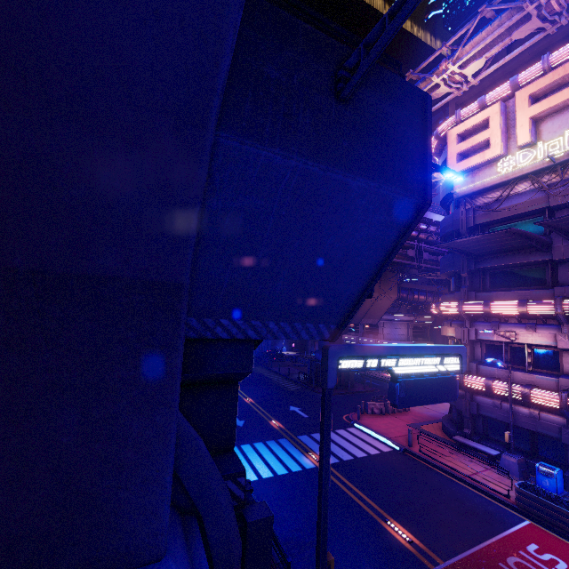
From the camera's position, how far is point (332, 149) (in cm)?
538

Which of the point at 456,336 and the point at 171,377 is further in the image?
the point at 456,336

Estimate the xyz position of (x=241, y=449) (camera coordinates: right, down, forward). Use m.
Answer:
(-2.59, 9.90, 17.08)

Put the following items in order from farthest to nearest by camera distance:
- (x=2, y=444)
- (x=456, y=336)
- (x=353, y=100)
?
1. (x=456, y=336)
2. (x=353, y=100)
3. (x=2, y=444)

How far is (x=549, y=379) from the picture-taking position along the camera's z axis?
1518 cm

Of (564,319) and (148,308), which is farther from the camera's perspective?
(564,319)

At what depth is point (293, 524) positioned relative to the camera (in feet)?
36.7

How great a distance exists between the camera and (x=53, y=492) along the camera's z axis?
345 cm

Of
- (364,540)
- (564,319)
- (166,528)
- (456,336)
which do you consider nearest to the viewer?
(166,528)

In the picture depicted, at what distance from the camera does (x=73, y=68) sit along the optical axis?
2.82m

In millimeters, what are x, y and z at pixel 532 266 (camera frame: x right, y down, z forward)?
(14605, -1075, 16781)

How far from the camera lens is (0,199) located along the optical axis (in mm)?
3170

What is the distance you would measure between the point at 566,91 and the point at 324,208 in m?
17.8

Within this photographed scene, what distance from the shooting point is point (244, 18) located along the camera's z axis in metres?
4.76

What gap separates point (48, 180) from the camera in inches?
129

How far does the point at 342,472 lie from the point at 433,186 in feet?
107

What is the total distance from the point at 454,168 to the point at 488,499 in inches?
750

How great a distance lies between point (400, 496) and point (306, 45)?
17.2 m

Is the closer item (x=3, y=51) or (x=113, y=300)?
(x=3, y=51)

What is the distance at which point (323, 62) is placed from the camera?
5.44 metres

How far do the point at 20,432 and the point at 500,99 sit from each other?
2637 centimetres

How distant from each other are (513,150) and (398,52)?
7198 cm

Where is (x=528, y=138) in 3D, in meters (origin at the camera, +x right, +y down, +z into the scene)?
(13.38, -8.02, 15.60)
